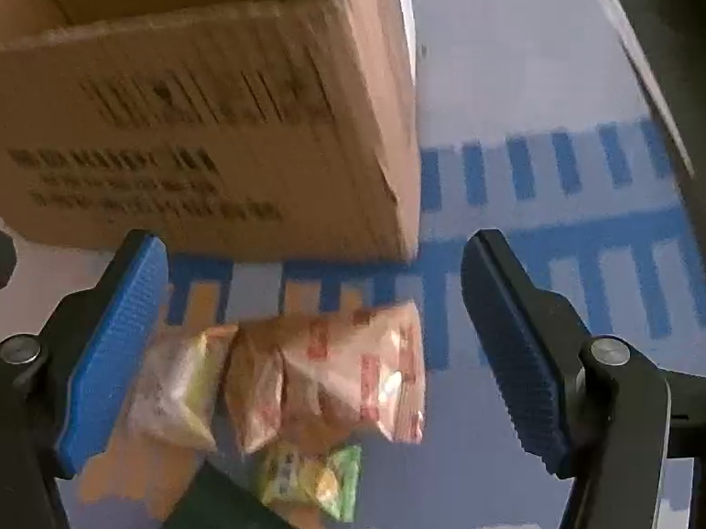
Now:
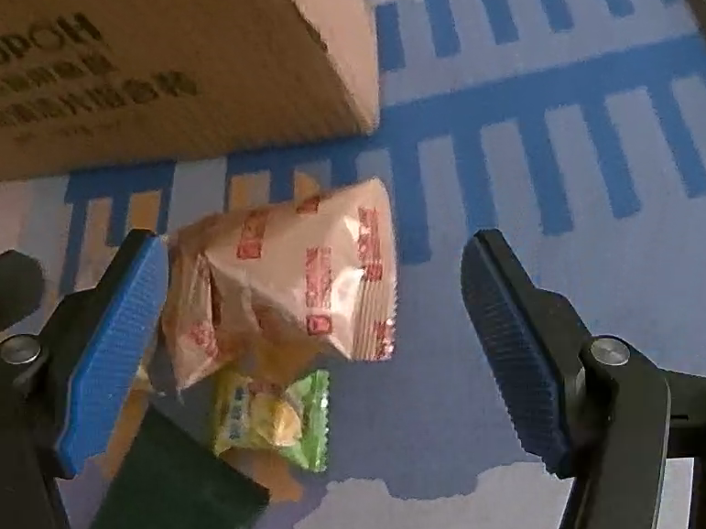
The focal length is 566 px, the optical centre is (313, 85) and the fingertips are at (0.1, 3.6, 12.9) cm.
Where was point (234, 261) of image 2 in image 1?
[305, 360]
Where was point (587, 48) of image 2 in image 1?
[590, 211]
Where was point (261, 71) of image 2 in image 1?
[339, 213]
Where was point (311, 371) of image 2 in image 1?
[348, 444]
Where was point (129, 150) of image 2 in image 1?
[198, 245]
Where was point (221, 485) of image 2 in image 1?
[262, 526]
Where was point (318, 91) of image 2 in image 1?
[378, 231]
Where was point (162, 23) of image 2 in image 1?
[273, 171]
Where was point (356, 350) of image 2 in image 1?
[396, 434]
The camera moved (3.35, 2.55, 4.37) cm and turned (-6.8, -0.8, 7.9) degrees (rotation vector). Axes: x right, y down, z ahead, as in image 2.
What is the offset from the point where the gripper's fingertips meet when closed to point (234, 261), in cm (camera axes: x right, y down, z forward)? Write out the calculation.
Same point in image 1: (305, 360)
Lens distortion: large, but it has little effect on this depth
With the camera's turn undone = (305, 360) rotated by (6.8, 0.8, -7.9) degrees = (345, 279)
Parallax in x = 345 - 234 = 111 px
Pixels from centre = 345 - 313 = 32 px
Depth = (focal length * move right - pixels from centre * move ahead) / parallax = (566 * 3.35 - 32 * 4.37) / 111 = (1896.1 - 139.84) / 111 = 1756.26 / 111 = 15.8 cm
Right of the camera: about -2.3 cm
Down from the camera: about 5.2 cm
Offset = (right, down, depth) - fingertips = (-2.3, 5.2, 15.8) - (0.1, 3.6, 12.9) = (-2.4, 1.6, 2.9) cm
Would closing now pinch that exact spot? no
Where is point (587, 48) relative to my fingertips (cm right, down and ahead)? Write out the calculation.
Same point in image 1: (590, 211)
Lens distortion: too large to triangulate
Estimated depth: about 19.3 cm
Right of the camera: about 10.2 cm
Down from the camera: about -1.4 cm
Offset = (right, down, depth) - fingertips = (10.2, -1.4, 19.3) - (0.1, 3.6, 12.9) = (10.1, -5.0, 6.4) cm
Would closing now pinch that exact spot? no
